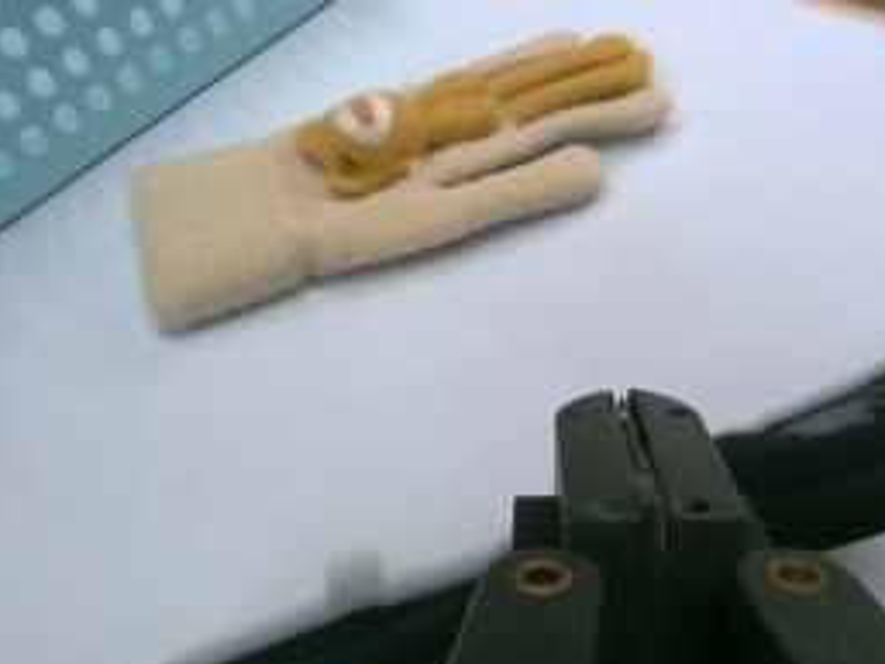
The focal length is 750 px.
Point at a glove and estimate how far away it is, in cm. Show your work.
Location: (418, 166)
Endpoints: (141, 255), (659, 89)
Span in the image = √((659 - 141)² + (255 - 89)²) = 544 px
Physical span ≈ 19.7 cm
Depth = focal length · physical span / span in the image = 750 · 19.7 / 544 = 27.2 cm
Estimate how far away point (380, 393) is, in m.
0.235
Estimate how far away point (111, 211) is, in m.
0.291
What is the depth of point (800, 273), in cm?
25.0
